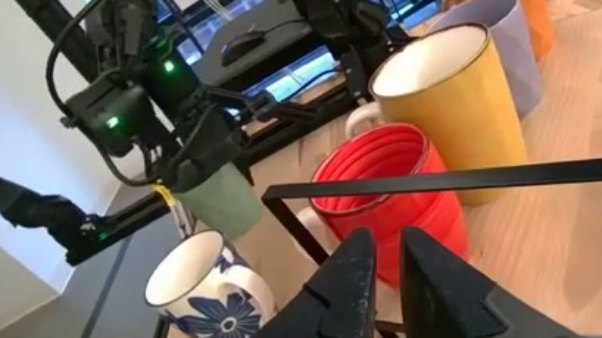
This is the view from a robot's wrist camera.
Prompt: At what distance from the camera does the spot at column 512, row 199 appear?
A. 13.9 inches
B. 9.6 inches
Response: A.

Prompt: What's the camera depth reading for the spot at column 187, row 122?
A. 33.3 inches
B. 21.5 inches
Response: B.

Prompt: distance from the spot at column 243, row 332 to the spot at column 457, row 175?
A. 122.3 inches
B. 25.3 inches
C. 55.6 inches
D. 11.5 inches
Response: D.

